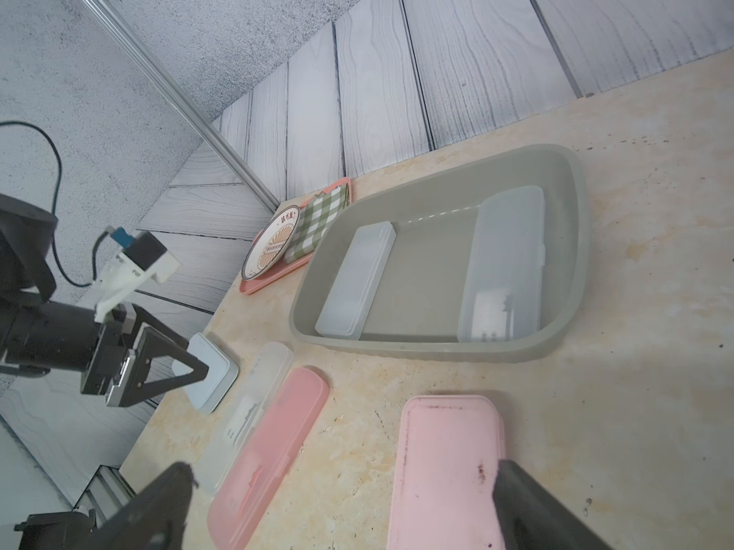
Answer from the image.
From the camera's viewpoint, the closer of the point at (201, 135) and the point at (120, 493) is the point at (120, 493).
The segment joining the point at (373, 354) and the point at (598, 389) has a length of 21.4 cm.
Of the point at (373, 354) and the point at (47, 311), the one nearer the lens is the point at (47, 311).
